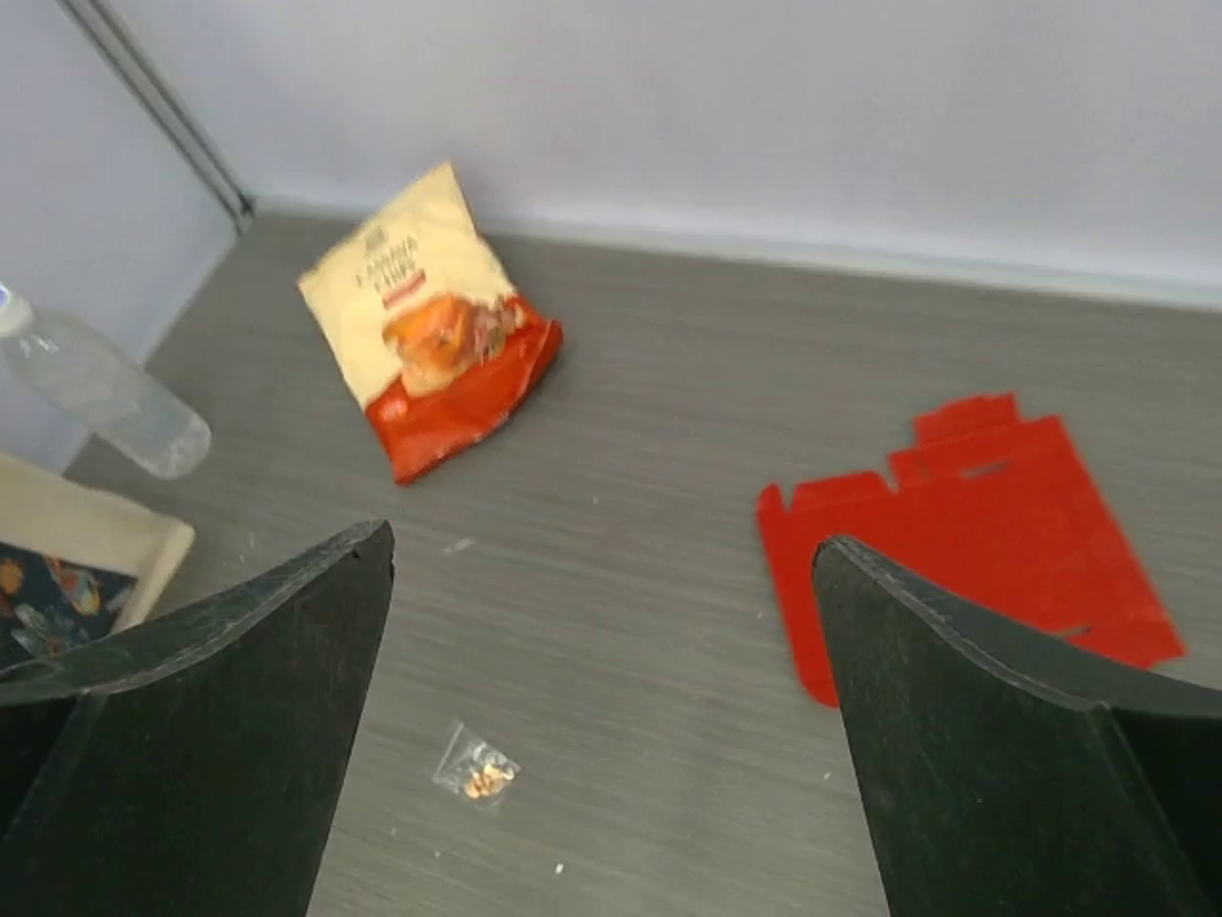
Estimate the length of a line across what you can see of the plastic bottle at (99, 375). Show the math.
Real size: about 6.0 cm
Endpoints: (72, 413), (118, 350)
Apparent size = sqrt((118 - 72)^2 + (413 - 350)^2) = 78 px
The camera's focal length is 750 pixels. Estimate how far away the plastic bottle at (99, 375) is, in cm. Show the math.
Depth = focal length * real size / apparent size = 750 * 6.0 / 78 = 57.7 cm
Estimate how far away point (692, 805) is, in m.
0.458
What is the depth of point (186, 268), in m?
0.858
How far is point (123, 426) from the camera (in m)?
0.610
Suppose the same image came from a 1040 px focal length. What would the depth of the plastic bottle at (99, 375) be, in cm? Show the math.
Depth = focal length * real size / apparent size = 1040 * 6.0 / 78 = 80.0 cm
